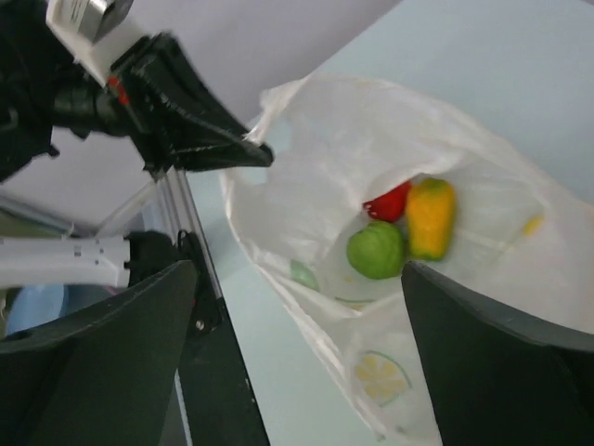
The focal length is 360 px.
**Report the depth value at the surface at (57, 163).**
71.5cm

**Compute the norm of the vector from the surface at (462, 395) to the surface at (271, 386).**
47.6cm

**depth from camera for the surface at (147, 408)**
10.4cm

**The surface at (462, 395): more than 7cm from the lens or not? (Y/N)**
Y

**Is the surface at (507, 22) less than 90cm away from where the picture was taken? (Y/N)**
Y

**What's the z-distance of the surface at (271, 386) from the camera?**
52.4cm

